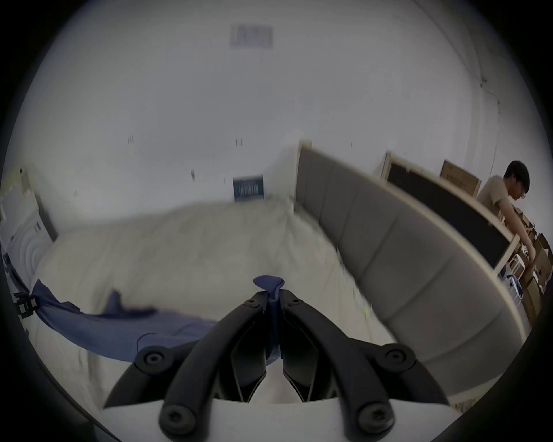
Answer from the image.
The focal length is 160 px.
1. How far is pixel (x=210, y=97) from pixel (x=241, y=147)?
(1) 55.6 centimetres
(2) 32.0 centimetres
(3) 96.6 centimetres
(2) 32.0 centimetres
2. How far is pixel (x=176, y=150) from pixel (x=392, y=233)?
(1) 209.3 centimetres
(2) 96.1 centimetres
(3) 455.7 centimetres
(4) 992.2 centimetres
(2) 96.1 centimetres
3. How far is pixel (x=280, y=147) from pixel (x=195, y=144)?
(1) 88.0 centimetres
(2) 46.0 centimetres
(2) 46.0 centimetres
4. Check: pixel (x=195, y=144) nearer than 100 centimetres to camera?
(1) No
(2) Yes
(2) Yes
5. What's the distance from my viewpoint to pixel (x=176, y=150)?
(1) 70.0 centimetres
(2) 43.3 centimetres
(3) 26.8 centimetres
(1) 70.0 centimetres
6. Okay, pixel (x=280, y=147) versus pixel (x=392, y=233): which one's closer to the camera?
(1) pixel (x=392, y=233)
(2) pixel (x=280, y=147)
(1) pixel (x=392, y=233)
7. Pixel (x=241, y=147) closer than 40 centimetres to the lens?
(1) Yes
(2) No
(2) No
